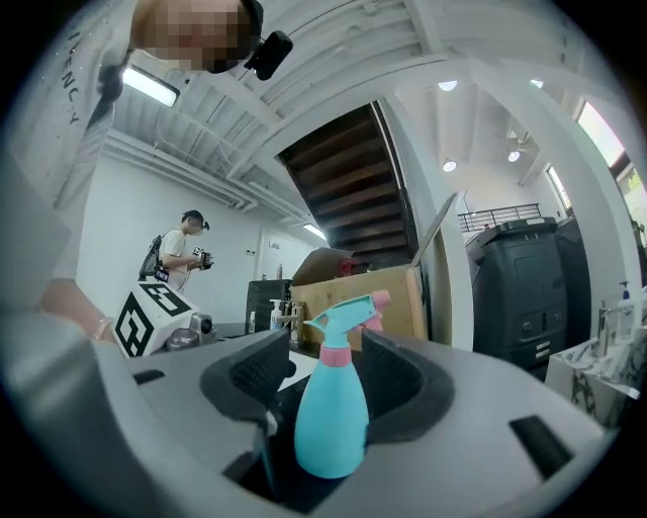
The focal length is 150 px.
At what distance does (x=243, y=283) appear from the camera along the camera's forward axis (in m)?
2.449

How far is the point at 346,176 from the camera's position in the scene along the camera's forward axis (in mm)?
1774

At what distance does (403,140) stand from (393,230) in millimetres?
1268

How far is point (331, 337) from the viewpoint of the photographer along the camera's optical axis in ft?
0.443

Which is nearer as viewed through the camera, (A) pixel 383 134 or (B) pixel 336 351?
(B) pixel 336 351

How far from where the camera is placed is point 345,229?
7.799 ft

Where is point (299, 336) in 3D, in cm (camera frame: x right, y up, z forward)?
(-9.3, -32.7, 57.9)

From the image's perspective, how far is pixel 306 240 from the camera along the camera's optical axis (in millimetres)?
3934

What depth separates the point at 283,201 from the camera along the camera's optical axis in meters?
2.425

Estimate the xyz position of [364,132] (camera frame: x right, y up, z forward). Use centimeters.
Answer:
(44.4, 131.6, 132.1)

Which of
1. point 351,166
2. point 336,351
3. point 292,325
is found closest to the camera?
point 336,351

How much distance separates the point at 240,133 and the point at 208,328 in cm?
222.8

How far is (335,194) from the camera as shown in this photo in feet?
6.530

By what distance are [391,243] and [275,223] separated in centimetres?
237.5

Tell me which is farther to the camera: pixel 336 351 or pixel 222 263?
pixel 222 263

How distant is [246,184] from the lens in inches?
78.38

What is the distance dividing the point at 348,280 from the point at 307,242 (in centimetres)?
350.7

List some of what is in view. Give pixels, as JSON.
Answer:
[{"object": "bottle", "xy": [332, 415]}, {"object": "person", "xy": [182, 252]}]
